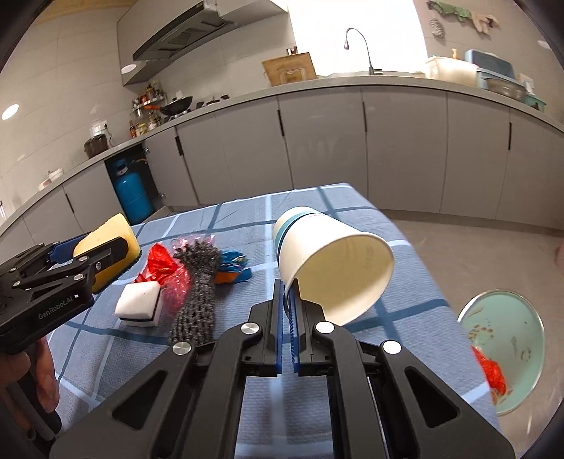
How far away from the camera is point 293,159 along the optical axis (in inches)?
44.51

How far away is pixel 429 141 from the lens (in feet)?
2.583

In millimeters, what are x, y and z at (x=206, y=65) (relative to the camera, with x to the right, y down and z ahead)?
(-688, -1489, 1440)

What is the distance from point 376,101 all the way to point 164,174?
1622 millimetres

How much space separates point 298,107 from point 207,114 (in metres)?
0.588

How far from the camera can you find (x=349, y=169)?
104.7 cm

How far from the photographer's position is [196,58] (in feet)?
4.628

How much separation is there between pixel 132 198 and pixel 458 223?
2362mm

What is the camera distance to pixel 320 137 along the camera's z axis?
1005 mm

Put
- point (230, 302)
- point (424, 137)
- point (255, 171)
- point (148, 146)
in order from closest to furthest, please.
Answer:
point (230, 302) < point (424, 137) < point (255, 171) < point (148, 146)

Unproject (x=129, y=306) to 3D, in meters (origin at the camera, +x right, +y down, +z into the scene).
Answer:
(-0.181, 0.088, 0.200)

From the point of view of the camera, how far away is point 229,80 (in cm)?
147.1

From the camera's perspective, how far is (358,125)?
89.8 cm

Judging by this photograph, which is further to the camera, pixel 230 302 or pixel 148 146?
pixel 148 146

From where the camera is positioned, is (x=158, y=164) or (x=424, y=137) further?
(x=158, y=164)

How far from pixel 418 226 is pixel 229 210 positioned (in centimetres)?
104.2

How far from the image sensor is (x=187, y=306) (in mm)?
178

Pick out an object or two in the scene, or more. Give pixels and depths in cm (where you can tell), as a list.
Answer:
- tabletop (416, 268): 21.2 cm
- paper cup (331, 261): 15.3 cm
- pale green bin (529, 353)
- white sponge block (139, 305): 20.1 cm
- blue-orange wrapper (233, 270): 24.5 cm
- grey mesh scrubber (197, 293)
